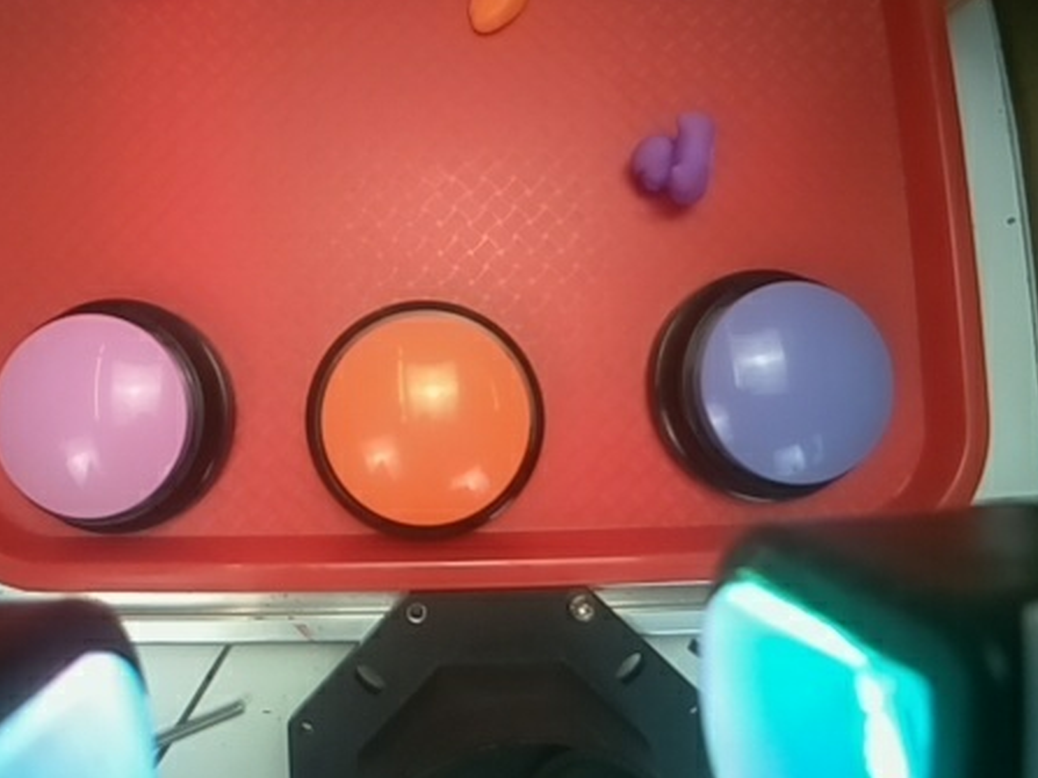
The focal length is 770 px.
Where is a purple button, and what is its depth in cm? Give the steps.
Pixel: (790, 361)
Edges: (793, 282), (793, 484)
Span in the image = 484 - 282 = 202 px
True span ≈ 7.0 cm
Distance from the camera = focal length * true span / span in the image = 770 * 7.0 / 202 = 26.7 cm
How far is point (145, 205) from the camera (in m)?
0.296
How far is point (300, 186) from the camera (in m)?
0.297
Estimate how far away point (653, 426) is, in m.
0.290
